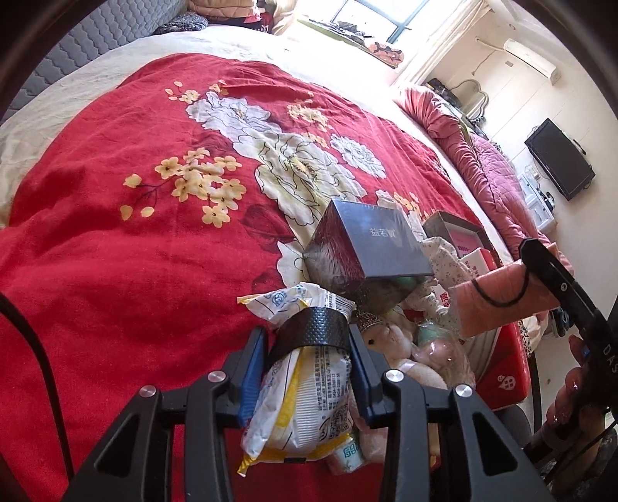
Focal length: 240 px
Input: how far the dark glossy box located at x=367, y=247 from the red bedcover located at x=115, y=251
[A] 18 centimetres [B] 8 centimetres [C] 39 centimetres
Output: [A]
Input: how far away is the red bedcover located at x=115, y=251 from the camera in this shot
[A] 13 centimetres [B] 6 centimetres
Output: [A]
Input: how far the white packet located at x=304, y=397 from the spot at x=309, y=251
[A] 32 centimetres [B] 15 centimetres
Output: [B]
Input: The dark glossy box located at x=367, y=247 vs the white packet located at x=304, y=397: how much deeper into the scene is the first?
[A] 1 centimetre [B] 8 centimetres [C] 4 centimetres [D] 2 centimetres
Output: [B]
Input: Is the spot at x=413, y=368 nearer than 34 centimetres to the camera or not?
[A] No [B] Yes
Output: [B]
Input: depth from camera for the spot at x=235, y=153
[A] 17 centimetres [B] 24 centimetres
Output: [B]
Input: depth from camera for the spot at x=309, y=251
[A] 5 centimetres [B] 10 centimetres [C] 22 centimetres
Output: [C]
